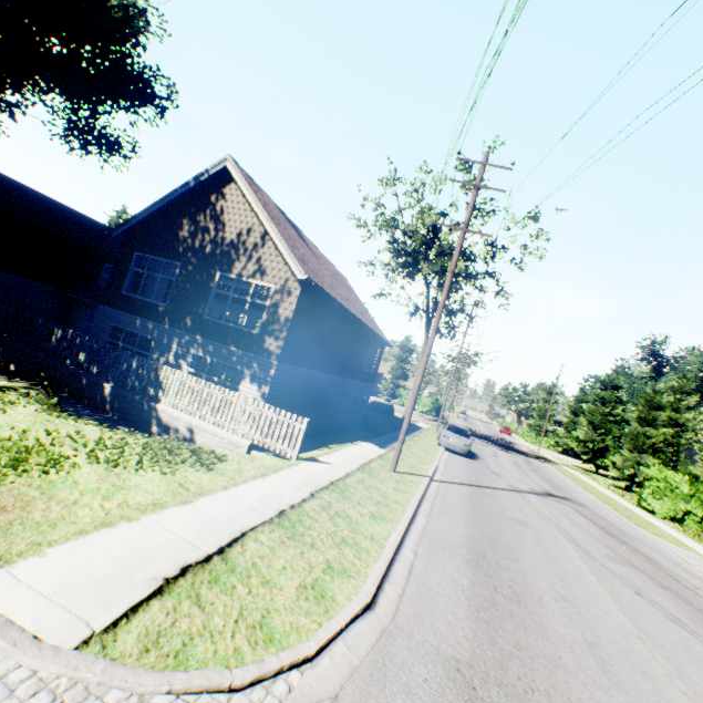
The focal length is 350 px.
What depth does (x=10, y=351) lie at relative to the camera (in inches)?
575

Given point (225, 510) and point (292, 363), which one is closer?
point (225, 510)

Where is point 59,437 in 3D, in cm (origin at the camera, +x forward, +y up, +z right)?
(711, -174, -588)

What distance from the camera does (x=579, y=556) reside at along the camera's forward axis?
9.73 metres

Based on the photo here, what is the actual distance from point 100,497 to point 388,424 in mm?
22369

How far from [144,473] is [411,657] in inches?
215

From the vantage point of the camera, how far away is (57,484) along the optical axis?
5463 millimetres

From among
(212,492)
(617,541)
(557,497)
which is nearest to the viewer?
(212,492)

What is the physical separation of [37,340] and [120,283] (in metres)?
4.09

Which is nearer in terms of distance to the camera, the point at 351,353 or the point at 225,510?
the point at 225,510

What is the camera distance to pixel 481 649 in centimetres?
471

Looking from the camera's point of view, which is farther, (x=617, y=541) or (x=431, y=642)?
(x=617, y=541)

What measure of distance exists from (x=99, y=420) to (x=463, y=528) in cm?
1173

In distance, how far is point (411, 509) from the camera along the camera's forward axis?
897 centimetres

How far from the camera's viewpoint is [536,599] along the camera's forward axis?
6531mm

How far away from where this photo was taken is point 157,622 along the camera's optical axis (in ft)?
11.4

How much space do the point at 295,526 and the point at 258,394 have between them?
315 inches

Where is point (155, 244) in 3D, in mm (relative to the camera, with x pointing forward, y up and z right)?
(16473, 4994, -9129)

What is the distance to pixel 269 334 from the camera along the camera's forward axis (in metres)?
13.9

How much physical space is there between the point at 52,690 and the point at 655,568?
14632 mm

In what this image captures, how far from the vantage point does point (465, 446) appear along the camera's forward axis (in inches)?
846

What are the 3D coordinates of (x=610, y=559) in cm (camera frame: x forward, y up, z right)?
(1028, -604, 751)

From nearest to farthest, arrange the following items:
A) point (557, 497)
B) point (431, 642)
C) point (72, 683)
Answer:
point (72, 683) < point (431, 642) < point (557, 497)
